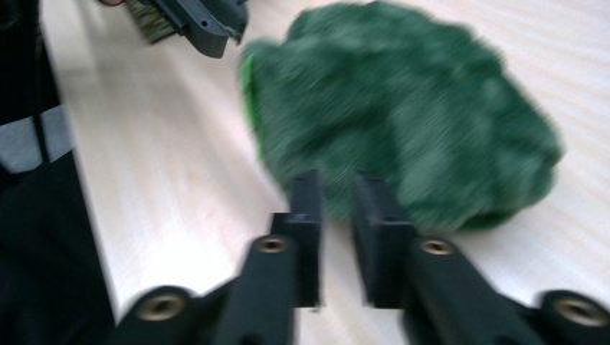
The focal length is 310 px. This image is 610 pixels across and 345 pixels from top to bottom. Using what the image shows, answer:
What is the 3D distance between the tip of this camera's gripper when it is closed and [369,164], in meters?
0.030

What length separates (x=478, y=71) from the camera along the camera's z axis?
14.8 cm

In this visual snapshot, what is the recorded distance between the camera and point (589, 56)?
0.223 meters

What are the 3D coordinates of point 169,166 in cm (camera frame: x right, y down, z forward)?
(-9.8, -0.5, 22.5)

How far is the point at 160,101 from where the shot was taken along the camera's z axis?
27.0 cm

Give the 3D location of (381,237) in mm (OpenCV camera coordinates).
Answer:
(17, 15, 70)

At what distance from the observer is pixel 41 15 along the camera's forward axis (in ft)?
1.372

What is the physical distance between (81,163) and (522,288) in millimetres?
300

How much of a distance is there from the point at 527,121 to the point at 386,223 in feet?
0.378

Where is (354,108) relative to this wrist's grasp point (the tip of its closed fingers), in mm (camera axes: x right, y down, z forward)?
(13, -35, 27)

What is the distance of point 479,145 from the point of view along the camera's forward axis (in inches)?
5.30

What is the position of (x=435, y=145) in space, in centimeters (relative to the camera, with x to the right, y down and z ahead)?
(5.7, -1.2, 13.7)

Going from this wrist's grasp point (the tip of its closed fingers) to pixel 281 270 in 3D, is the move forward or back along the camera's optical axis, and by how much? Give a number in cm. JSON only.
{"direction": "back", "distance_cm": 5.5}

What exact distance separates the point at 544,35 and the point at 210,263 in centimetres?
29.7

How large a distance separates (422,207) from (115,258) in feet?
0.587

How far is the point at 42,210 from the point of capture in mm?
295

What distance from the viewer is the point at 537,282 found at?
0.487 feet

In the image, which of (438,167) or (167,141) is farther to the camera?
(167,141)

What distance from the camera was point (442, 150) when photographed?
136 millimetres

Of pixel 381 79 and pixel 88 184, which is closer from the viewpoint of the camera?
pixel 381 79

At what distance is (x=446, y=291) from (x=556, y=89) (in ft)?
0.749

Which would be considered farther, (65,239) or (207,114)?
(65,239)

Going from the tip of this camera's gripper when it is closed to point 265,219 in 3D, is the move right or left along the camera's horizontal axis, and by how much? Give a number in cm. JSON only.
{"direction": "left", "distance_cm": 3.2}

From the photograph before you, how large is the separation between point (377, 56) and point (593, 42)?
0.677ft

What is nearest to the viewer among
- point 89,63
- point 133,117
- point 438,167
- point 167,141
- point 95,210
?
point 438,167

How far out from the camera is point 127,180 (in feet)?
0.733

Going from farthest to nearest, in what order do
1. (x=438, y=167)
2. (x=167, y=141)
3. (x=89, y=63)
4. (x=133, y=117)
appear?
(x=89, y=63), (x=133, y=117), (x=167, y=141), (x=438, y=167)
